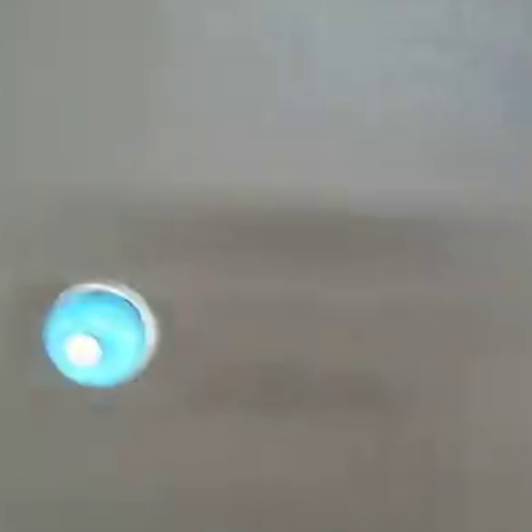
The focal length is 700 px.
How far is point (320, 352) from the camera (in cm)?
43.6
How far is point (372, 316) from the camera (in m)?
0.427
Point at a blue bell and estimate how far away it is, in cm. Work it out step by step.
Location: (100, 330)
Opposite edges: (44, 335), (157, 335)
Apparent size = 157 - 44 = 113 px
Real size ≈ 6.5 cm
Distance from the camera = focal length × real size / apparent size = 700 × 6.5 / 113 = 40.3 cm
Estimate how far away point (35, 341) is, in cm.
43.6
